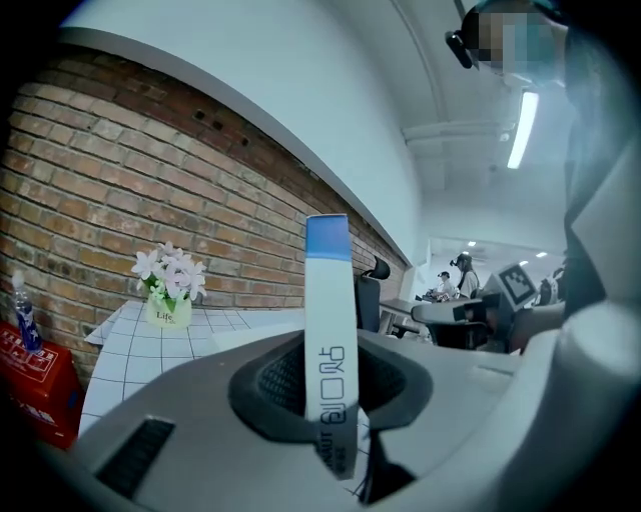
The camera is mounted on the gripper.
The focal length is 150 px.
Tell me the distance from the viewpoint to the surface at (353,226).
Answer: It's 108.6 centimeters away.
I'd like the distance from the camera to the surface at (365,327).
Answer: Roughly 102.8 centimeters.
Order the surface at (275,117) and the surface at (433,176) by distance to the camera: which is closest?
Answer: the surface at (275,117)
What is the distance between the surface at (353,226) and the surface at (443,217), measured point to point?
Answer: Looks like 263.1 centimeters.
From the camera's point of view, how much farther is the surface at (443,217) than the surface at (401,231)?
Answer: About 85.6 centimeters further away.
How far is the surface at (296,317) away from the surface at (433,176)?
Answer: Roughly 330.8 centimeters in a straight line.
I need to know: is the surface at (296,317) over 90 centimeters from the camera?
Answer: nope
